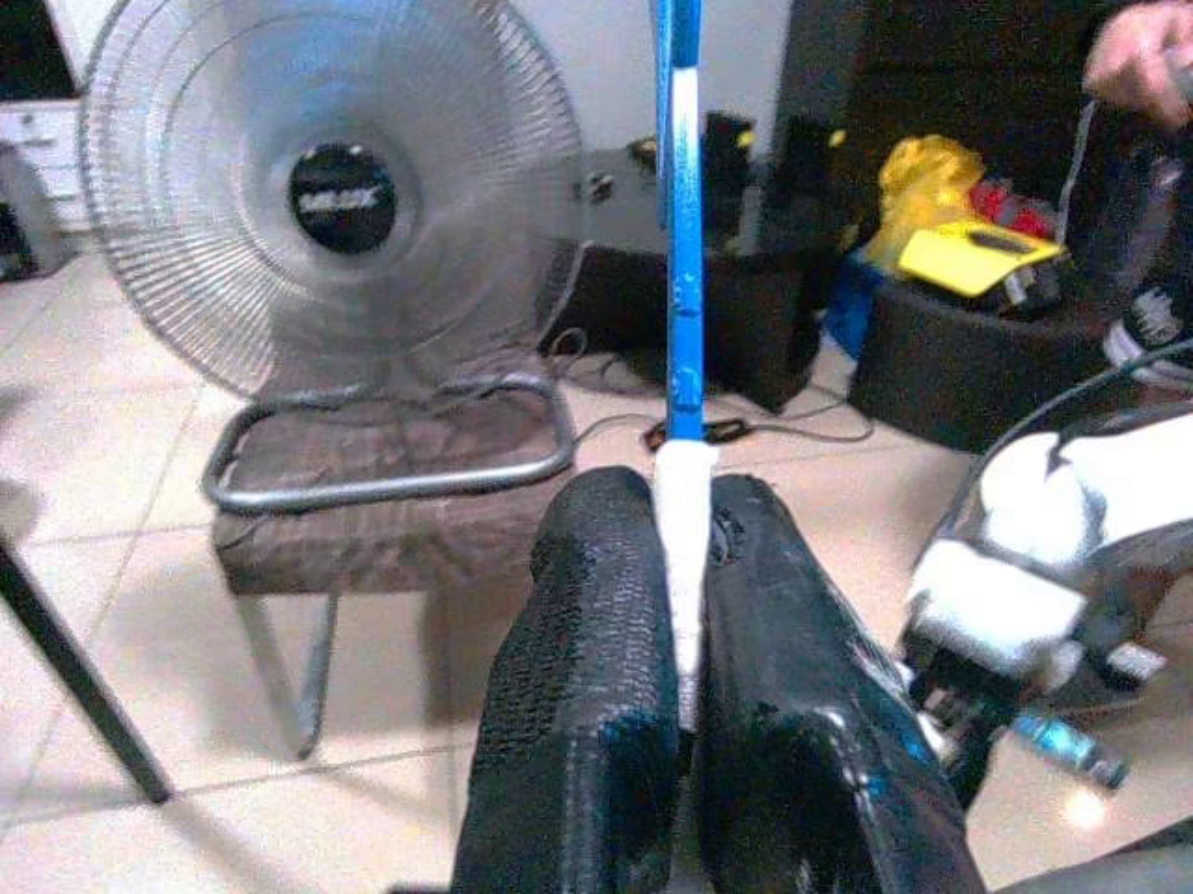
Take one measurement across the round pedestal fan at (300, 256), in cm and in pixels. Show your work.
Physical size: about 46.0 cm
Edges: (107, 256), (578, 256)
Size in the image = 578 - 107 = 471 px
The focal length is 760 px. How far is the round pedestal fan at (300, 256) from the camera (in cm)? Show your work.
Depth = focal length * physical size / size in the image = 760 * 46.0 / 471 = 74.2 cm
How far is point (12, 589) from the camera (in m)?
0.72
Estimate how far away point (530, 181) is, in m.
0.76
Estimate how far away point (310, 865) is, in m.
0.90
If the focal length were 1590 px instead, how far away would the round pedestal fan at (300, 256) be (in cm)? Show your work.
Depth = focal length * physical size / size in the image = 1590 * 46.0 / 471 = 155.3 cm
